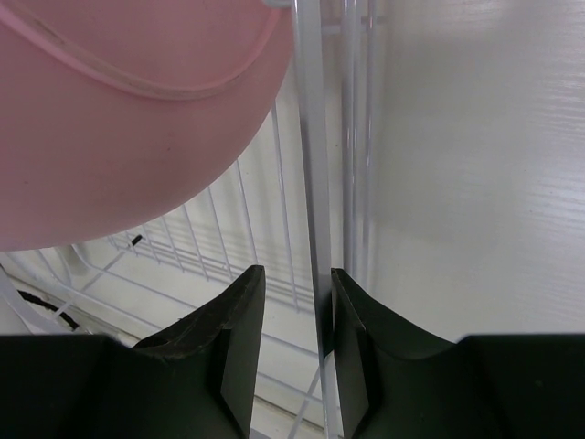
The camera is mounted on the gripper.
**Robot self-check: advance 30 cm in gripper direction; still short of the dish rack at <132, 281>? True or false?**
false

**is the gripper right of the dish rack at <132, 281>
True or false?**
true

